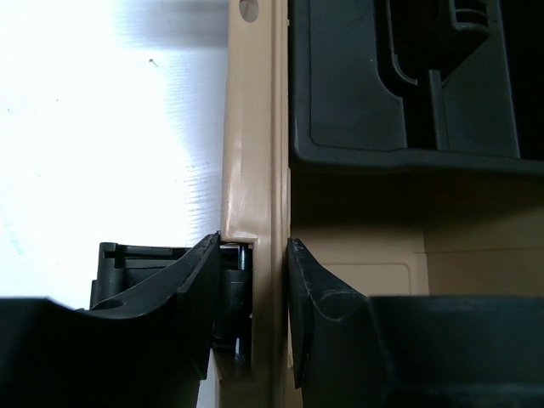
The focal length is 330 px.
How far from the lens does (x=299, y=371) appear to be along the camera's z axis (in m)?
0.10

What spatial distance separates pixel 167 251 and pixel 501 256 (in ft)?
0.84

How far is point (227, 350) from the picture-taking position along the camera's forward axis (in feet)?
0.45

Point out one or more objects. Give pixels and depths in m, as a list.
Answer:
- black latch (229, 293): 0.137 m

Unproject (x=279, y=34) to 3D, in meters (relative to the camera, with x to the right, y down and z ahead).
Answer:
(0.006, -0.078, 0.150)

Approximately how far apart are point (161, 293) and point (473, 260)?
0.29 meters

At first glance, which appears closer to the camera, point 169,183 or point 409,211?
point 169,183

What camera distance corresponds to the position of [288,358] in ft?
0.43

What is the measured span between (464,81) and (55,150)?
0.992 ft

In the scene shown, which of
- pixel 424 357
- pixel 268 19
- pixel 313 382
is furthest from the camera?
pixel 268 19

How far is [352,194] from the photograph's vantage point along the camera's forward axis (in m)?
0.33

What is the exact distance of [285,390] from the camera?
12.7 cm

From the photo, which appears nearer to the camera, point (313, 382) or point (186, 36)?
point (313, 382)

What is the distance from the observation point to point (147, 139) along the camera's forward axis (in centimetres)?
29.6

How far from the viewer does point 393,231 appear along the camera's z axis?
0.33 metres

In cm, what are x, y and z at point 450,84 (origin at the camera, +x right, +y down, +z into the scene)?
(10.5, -7.0, 18.8)

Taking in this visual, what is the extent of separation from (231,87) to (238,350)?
0.359 ft

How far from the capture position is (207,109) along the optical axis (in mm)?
314
